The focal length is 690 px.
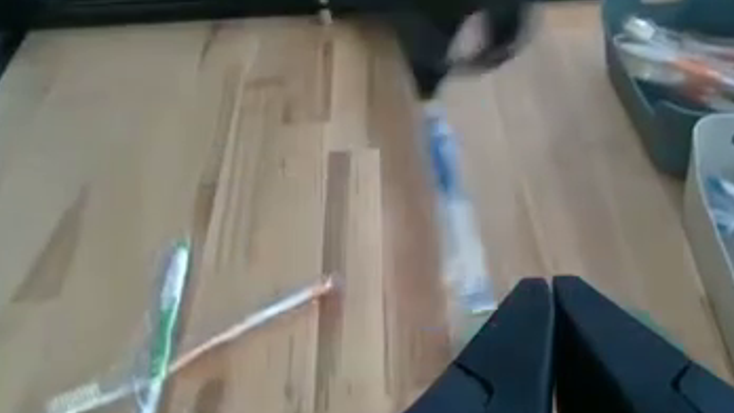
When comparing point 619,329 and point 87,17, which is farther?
point 87,17

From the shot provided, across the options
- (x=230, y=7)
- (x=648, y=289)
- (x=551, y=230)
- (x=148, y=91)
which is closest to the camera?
(x=648, y=289)

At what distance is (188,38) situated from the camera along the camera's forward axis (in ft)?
2.404

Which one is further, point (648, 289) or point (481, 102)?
point (481, 102)

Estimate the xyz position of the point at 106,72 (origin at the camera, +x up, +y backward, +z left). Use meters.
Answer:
(0.129, -0.703, 0.244)

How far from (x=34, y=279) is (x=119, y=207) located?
77 millimetres

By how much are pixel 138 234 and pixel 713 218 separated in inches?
16.95

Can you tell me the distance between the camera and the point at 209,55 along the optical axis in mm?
708

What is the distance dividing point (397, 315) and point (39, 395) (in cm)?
22.6

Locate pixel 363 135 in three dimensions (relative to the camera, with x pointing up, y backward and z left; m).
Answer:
(0.062, -0.605, 0.000)

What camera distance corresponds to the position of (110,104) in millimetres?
668

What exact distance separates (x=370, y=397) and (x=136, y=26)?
0.504 meters

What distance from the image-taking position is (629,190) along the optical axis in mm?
526

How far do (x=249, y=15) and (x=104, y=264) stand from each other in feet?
1.093

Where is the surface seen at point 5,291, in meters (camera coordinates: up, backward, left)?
(-0.059, -0.529, 0.247)

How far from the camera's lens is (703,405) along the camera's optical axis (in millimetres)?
60

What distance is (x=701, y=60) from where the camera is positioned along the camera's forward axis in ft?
1.779

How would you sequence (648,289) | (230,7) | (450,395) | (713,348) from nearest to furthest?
1. (450,395)
2. (713,348)
3. (648,289)
4. (230,7)

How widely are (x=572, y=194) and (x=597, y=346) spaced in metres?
0.478

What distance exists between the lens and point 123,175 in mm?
599

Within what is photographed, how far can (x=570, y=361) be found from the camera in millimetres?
82

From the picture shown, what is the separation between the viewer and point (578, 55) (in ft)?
2.146
